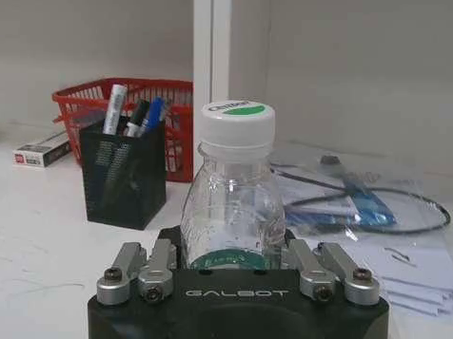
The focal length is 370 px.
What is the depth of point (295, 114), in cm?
61.6
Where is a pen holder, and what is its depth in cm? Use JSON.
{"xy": [125, 167], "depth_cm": 39.4}
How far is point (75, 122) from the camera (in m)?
0.536
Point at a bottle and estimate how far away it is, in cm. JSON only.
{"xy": [232, 222], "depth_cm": 16.8}
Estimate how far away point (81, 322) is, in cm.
29.2
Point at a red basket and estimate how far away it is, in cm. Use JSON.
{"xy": [82, 102], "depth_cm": 50.9}
